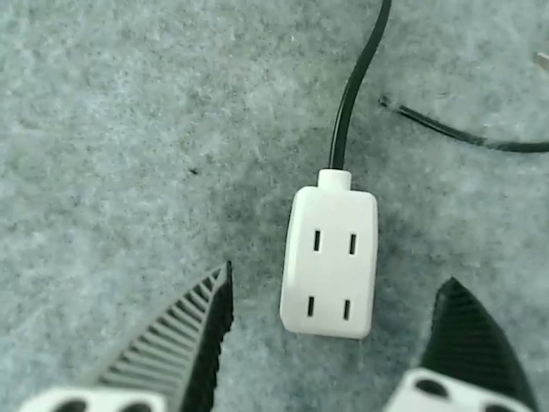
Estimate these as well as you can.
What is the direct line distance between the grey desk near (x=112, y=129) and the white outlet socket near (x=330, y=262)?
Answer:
3.8in.
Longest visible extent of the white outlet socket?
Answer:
2.1in.
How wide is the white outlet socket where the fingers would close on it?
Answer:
1.1in.
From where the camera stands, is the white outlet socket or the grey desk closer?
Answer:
The white outlet socket.
